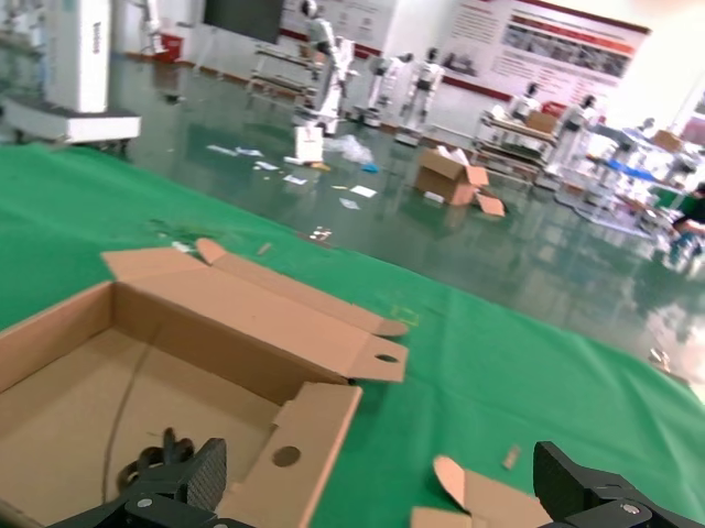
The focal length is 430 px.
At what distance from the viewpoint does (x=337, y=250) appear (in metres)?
0.731

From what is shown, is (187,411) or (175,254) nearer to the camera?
(187,411)

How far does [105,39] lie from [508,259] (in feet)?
10.407

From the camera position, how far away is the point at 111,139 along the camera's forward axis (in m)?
2.827

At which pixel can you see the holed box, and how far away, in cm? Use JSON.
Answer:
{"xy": [220, 363], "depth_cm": 39.7}

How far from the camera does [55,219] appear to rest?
1.864 ft

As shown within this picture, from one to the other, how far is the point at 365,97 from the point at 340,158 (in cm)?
245.5

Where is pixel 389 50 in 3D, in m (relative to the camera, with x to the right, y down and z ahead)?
(0.502, -3.160, 6.245)

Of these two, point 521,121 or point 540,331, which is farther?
point 521,121

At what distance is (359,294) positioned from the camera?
2.032 feet

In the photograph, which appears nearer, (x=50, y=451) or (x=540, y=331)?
(x=50, y=451)

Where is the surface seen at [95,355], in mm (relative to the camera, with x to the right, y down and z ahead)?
(-229, 79, 377)

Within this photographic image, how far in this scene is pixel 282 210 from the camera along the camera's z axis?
2848mm

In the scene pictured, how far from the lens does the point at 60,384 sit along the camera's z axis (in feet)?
1.121

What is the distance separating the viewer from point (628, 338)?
2784mm

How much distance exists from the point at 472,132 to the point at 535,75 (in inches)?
41.92

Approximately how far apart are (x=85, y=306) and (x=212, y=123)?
4401 millimetres

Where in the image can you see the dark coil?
[149, 462]

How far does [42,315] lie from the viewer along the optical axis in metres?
0.333
